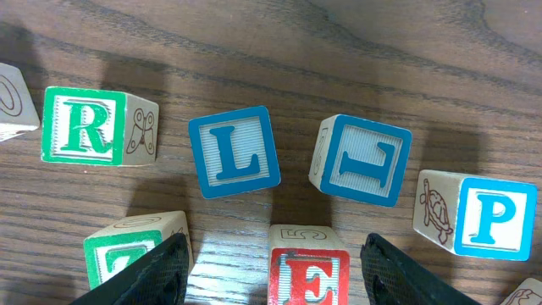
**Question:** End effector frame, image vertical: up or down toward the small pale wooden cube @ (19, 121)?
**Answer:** up

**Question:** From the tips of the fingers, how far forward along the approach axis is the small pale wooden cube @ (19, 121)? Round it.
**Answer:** about 0.04m

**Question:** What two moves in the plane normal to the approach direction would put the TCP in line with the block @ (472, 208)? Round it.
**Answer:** right: 0.08m, up: 0.01m

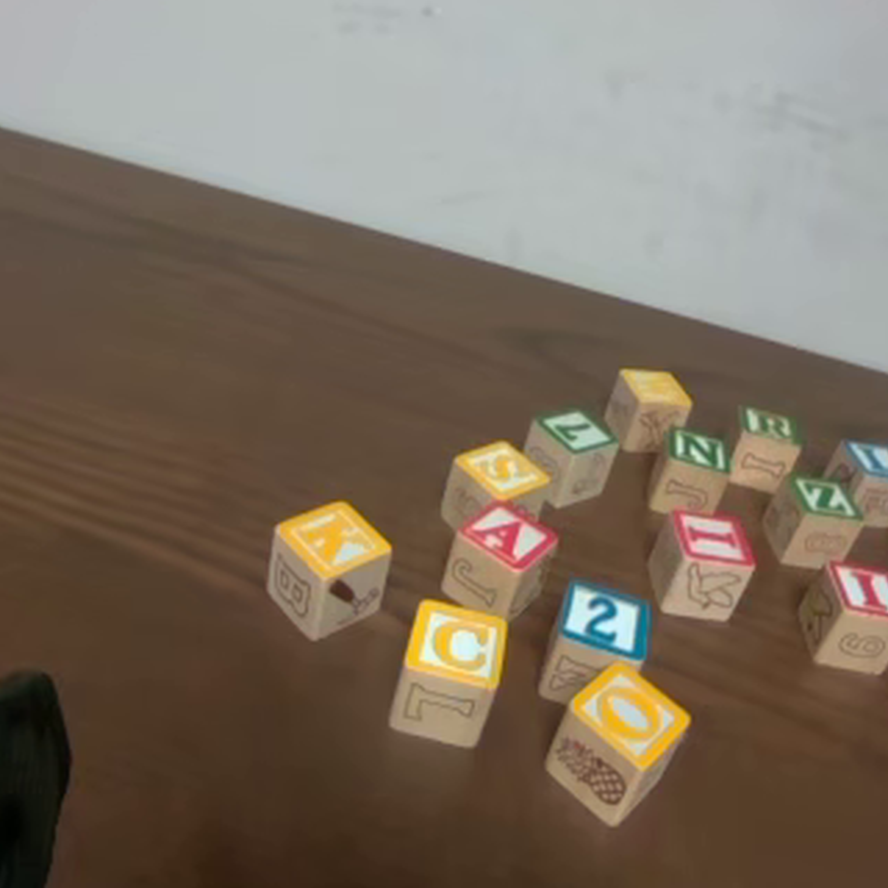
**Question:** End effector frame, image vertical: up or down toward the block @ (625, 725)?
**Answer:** down

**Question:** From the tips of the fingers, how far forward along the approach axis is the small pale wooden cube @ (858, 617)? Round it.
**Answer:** about 0.20m

